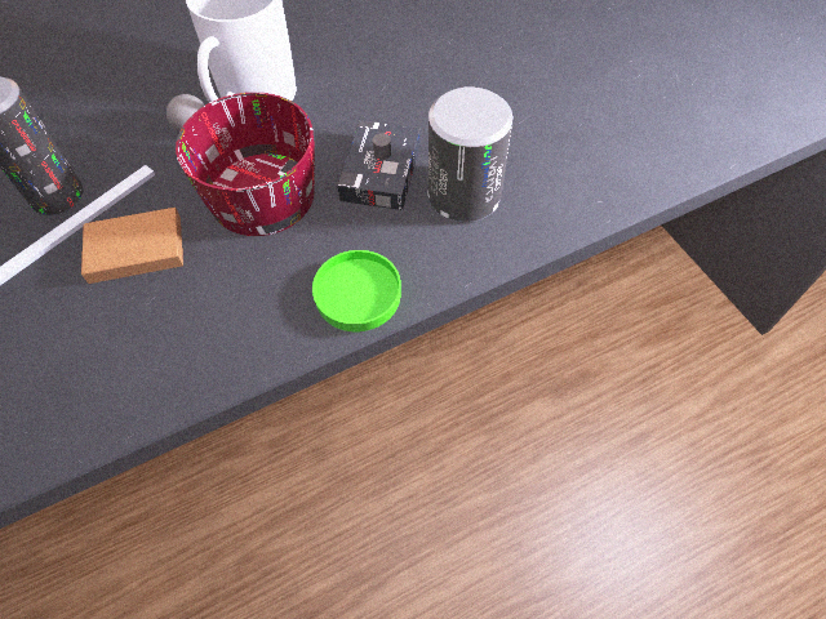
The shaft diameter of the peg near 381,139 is 18 mm.
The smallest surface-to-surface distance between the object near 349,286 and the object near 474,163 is 80 mm.
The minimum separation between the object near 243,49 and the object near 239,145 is 34 mm.
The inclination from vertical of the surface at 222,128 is 7 degrees.
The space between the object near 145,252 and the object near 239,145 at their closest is 28 mm.
